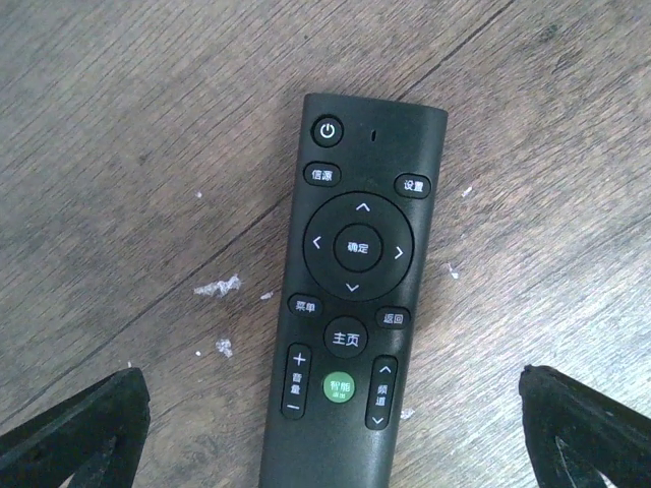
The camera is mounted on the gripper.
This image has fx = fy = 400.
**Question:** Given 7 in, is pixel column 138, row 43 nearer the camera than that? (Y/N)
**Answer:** Y.

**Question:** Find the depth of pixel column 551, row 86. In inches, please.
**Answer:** 4.5 in.

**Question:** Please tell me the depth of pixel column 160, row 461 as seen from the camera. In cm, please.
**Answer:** 13.2 cm.

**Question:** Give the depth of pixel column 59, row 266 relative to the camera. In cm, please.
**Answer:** 12.5 cm.

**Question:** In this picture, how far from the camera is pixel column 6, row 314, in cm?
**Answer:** 12.7 cm.

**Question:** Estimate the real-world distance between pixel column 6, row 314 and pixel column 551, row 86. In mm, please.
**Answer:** 183 mm.

